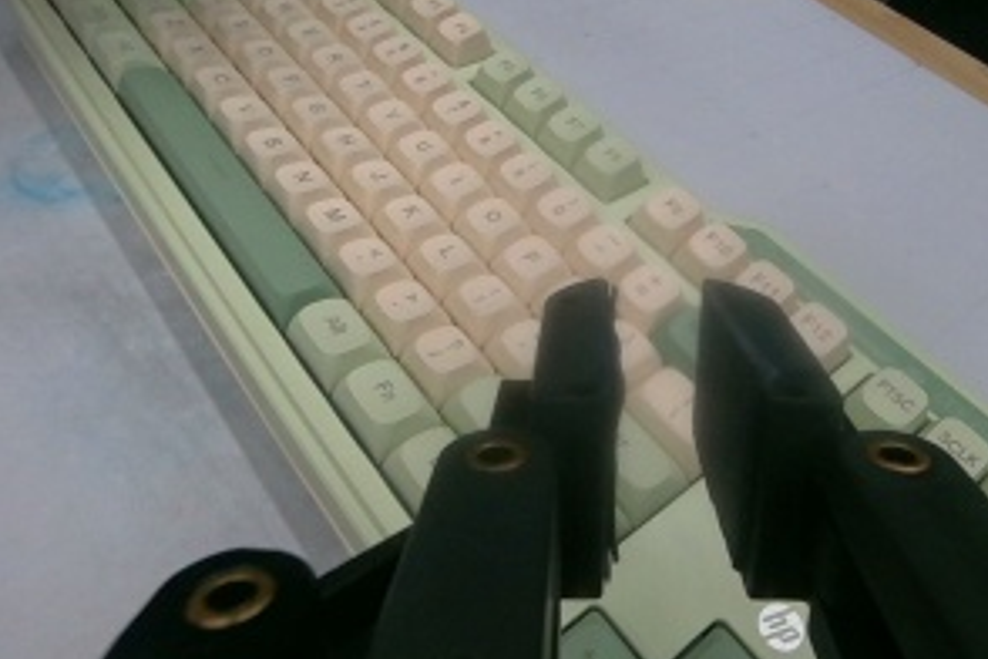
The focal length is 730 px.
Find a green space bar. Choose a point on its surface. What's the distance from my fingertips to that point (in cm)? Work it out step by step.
Where the fingertips would meet: pixel (654, 378), depth ≈ 11.2 cm
Green space bar: pixel (273, 263), depth ≈ 19.0 cm
Ahead = object depth - fingertip depth = 19.0 - 11.2 = 7.8 cm
Right of the fingertips ≈ -9.3 cm
Down from the fingertips ≈ -2.4 cm
Distance = sqrt(ahead^2 + right^2 + down^2) = sqrt(7.8^2 + (-9.3)^2 + (-2.4)^2) = 12.4 cm
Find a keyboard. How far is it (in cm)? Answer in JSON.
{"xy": [374, 179], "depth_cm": 21.6}
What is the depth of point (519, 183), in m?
0.22
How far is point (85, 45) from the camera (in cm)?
24.5
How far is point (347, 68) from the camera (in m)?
0.25
